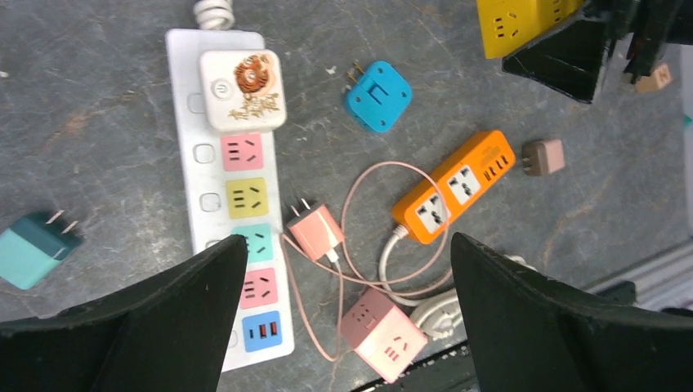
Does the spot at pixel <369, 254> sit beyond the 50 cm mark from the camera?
No
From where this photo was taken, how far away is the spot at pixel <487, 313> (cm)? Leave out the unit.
10.8
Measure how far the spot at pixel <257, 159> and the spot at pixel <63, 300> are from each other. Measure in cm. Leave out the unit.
20.2
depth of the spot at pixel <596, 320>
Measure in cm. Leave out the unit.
6.2
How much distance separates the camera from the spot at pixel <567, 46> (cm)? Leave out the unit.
24.6
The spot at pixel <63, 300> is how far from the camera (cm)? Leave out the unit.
29.6
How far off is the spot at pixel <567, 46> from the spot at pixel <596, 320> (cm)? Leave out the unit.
24.8
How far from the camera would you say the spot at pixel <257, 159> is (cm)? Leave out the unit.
31.4
